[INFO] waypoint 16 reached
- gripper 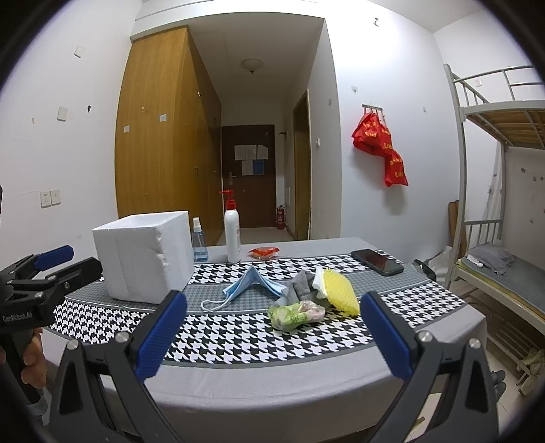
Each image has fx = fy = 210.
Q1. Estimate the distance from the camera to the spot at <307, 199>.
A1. 3030 mm from the camera.

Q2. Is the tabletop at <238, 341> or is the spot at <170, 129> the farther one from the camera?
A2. That's the spot at <170, 129>.

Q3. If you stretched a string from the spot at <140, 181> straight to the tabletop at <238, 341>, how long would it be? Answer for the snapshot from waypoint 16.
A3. Approximately 1630 mm.

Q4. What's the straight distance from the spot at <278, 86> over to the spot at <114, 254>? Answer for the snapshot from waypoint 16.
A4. ~3615 mm

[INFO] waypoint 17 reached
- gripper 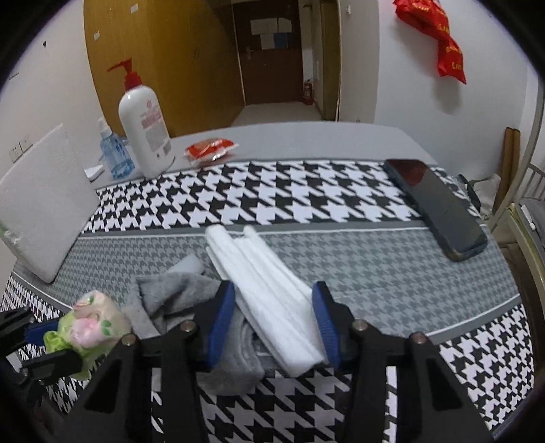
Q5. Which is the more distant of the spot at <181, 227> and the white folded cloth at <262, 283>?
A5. The spot at <181, 227>, by depth.

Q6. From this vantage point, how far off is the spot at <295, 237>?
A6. I'd say 181 mm.

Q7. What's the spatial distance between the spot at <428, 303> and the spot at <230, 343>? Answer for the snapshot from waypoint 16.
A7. Somewhere around 380 mm.

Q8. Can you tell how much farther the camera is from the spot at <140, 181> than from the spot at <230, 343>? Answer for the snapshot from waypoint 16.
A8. 1140 mm behind.

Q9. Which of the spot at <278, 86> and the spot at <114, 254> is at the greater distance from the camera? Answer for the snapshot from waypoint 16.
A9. The spot at <278, 86>, it's more distant.

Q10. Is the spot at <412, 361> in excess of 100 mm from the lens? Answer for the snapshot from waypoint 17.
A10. nope

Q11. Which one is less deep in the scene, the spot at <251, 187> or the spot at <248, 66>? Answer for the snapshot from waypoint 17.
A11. The spot at <251, 187> is the nearer one.

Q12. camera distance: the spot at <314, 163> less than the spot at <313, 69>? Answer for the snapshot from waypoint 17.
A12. yep

